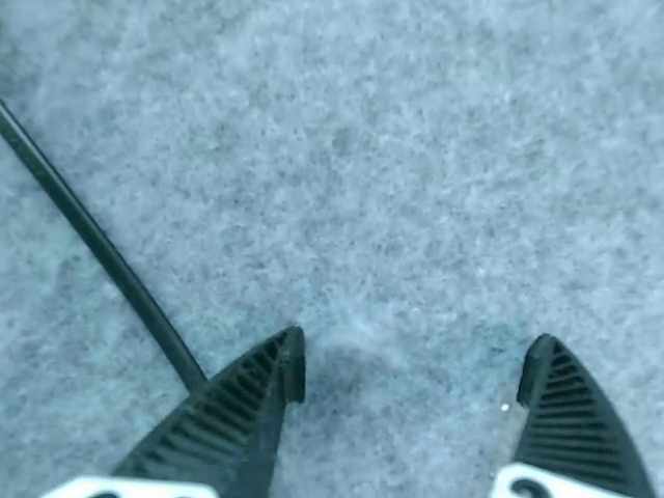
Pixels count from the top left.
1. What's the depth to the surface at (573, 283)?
119 millimetres.
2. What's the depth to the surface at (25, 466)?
123 millimetres.
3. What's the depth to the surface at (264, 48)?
118 millimetres.
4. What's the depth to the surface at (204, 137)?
119 millimetres.
